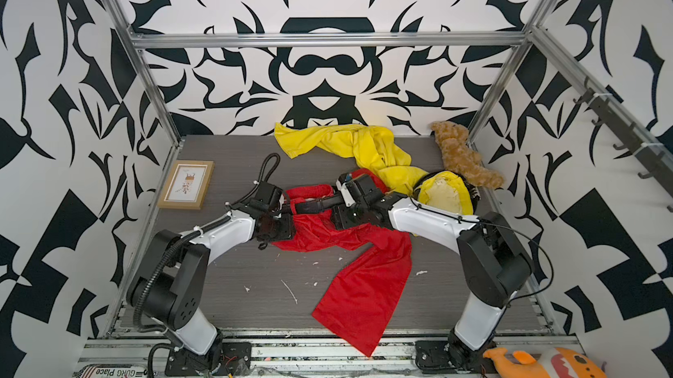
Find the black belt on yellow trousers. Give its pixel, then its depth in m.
(476, 199), 1.019 m
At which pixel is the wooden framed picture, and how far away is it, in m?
(186, 186), 1.066 m
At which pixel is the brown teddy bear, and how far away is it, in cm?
(458, 155), 106.9 cm
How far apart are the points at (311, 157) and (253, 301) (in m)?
0.535
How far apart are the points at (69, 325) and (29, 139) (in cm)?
43.3
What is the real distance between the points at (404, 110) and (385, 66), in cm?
21.4
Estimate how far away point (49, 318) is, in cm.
66.4
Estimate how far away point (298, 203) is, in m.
0.892
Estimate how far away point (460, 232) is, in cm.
51.9
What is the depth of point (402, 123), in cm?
122.2
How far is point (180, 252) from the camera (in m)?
0.501
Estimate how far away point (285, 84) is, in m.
1.091
